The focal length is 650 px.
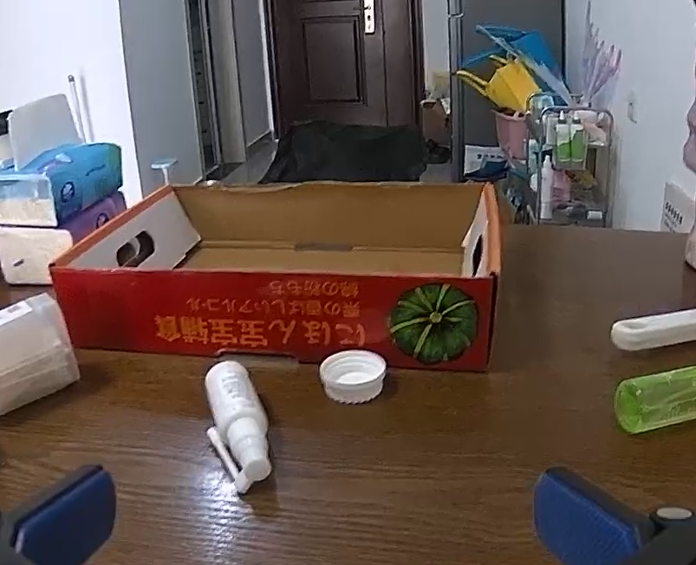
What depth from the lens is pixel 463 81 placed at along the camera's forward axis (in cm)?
295.8

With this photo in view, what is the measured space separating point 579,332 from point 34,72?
3.093 metres

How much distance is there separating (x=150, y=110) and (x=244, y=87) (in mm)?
1467

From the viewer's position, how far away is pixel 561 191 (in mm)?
2092

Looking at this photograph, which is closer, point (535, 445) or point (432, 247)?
point (535, 445)

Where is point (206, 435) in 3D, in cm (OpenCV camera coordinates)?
(-8.7, 9.4, 38.5)

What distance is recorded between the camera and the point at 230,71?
13.573ft

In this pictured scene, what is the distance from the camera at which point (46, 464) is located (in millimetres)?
357

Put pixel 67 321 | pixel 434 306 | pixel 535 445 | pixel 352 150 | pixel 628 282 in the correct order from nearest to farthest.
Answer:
pixel 535 445 < pixel 434 306 < pixel 67 321 < pixel 628 282 < pixel 352 150

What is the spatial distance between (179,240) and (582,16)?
2.386 metres

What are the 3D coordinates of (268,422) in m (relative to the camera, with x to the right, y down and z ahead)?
(-0.046, 0.080, 0.364)

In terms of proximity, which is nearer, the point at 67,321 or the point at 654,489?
the point at 654,489

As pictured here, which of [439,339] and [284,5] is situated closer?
[439,339]

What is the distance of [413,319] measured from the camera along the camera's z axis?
42.6cm

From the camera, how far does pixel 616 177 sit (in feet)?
6.594

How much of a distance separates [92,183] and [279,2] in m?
4.535

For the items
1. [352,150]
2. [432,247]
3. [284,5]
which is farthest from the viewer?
[284,5]

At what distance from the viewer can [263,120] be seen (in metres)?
4.846

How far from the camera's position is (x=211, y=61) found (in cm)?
394.0

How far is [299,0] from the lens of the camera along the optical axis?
4638 millimetres

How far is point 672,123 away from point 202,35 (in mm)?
3114

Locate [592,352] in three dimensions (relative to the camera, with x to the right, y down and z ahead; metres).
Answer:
(0.181, 0.050, 0.454)

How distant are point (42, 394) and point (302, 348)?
0.629 feet
